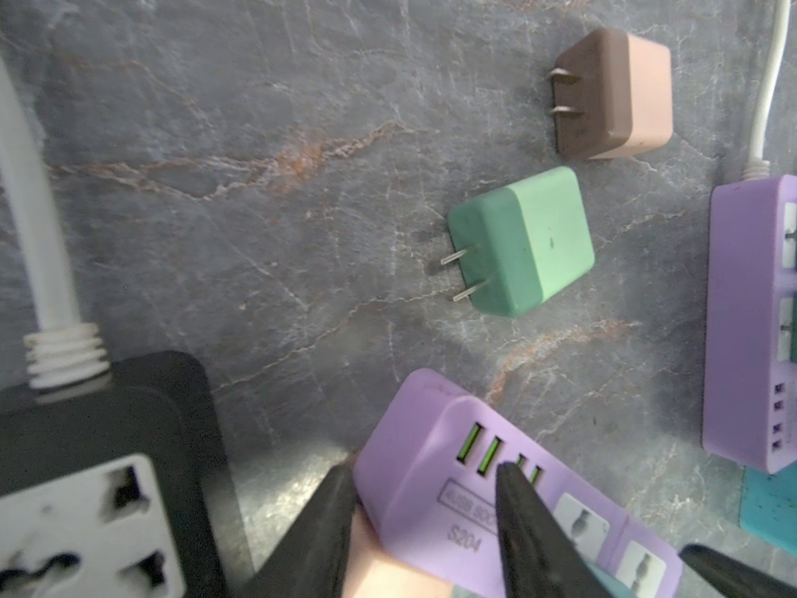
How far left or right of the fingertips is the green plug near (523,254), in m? right: 0.037
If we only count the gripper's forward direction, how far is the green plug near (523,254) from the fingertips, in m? 0.046
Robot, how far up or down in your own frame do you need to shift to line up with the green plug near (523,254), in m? up: 0.047
